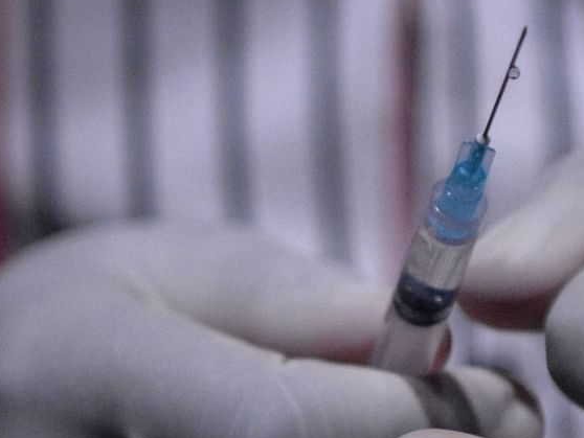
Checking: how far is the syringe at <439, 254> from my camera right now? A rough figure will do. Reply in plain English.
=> The syringe at <439, 254> lies at roughly 17 centimeters from the camera.
